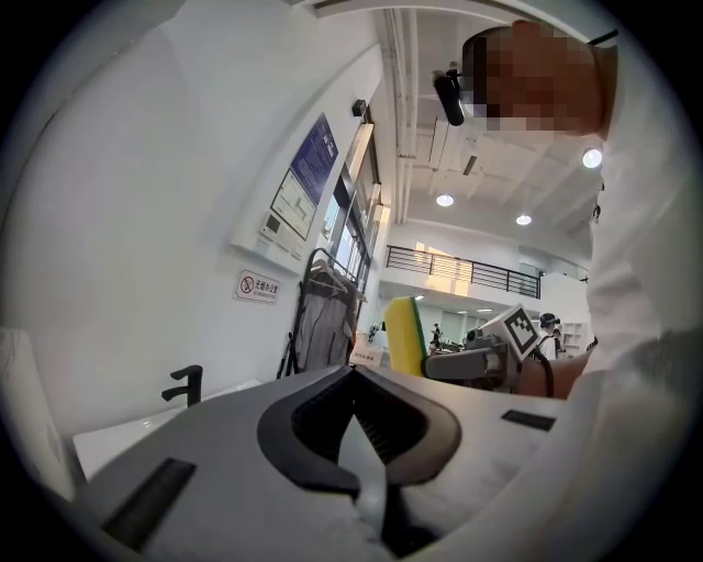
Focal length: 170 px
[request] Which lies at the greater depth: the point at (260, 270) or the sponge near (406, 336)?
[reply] The point at (260, 270)
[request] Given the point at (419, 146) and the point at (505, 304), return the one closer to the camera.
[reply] The point at (419, 146)
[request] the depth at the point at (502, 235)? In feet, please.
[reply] 14.6 ft
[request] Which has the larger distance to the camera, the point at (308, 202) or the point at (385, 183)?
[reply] The point at (385, 183)
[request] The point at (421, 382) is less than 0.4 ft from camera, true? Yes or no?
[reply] Yes
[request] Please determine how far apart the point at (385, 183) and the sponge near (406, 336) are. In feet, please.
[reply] 15.6 ft
